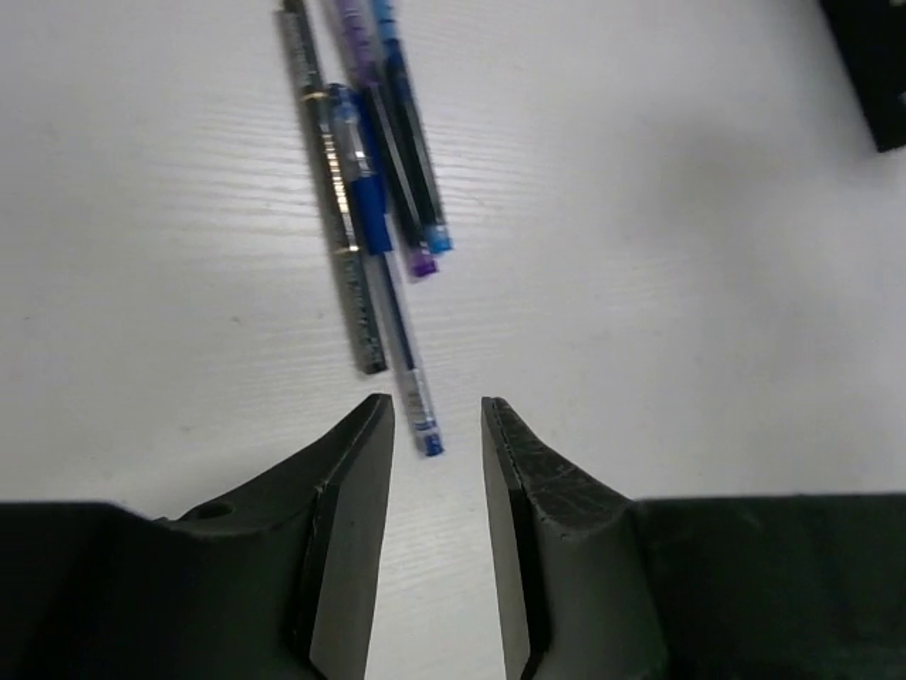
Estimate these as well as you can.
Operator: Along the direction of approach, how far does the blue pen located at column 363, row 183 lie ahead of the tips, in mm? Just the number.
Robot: 99
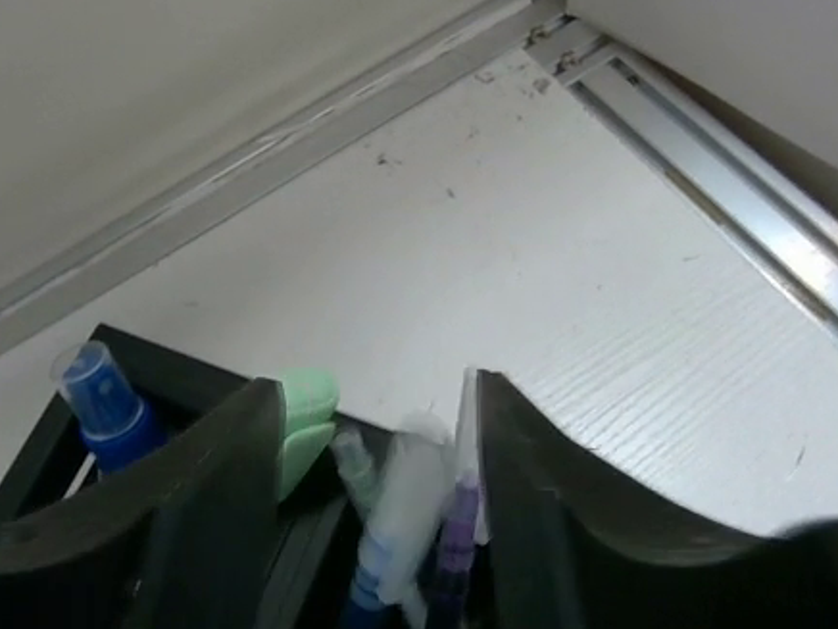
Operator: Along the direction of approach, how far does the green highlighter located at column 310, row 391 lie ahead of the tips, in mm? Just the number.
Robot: 19
